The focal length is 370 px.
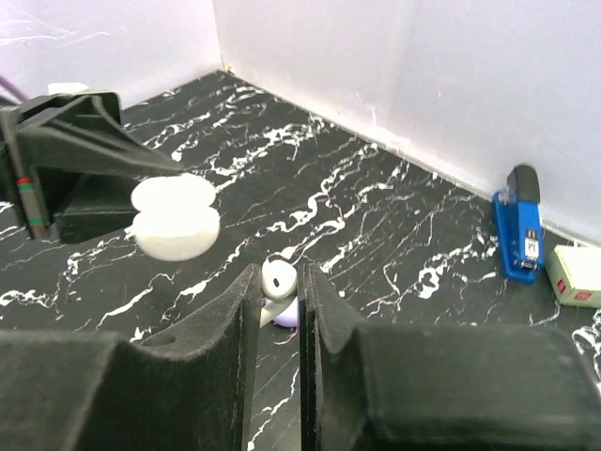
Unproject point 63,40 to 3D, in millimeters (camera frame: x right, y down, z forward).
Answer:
(-353, -279, 542)

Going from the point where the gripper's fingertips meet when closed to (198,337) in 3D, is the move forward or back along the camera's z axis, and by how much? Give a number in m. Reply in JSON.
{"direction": "back", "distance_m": 0.075}

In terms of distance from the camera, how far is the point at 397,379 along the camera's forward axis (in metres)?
0.031

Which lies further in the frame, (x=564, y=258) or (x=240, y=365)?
(x=564, y=258)

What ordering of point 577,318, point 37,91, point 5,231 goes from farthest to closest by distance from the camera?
1. point 37,91
2. point 5,231
3. point 577,318

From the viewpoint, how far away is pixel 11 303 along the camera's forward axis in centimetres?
37.4

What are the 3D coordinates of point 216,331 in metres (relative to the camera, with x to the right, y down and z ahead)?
(-0.018, 0.022, 0.079)

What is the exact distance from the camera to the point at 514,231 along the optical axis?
1.390 ft

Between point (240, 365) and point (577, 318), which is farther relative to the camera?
point (577, 318)

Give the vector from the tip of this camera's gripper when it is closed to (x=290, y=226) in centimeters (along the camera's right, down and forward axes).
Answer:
(-0.5, -1.9, 30.6)

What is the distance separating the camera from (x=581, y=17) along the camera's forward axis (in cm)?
37.0

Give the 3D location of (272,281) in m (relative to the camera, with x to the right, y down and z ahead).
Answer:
(-0.011, 0.021, 0.149)

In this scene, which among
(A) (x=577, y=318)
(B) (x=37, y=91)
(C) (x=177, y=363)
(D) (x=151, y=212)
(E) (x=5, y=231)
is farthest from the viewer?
(B) (x=37, y=91)

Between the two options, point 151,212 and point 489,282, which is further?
point 489,282

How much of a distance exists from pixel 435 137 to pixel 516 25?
170 millimetres

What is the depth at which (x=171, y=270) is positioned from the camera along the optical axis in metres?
0.408

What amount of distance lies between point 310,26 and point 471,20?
253 millimetres

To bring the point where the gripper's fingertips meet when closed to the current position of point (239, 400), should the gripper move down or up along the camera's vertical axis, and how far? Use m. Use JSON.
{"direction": "down", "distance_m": 0.018}

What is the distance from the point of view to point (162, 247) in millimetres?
218

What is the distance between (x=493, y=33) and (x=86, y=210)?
46.5 centimetres

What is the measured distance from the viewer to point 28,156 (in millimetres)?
199

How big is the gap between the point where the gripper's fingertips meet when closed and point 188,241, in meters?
0.093

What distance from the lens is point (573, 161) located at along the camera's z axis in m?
0.440

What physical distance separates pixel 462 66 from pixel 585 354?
1.170 ft

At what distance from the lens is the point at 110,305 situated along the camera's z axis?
14.75 inches

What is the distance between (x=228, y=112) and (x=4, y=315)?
429 millimetres

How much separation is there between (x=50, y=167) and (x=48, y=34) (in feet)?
1.467
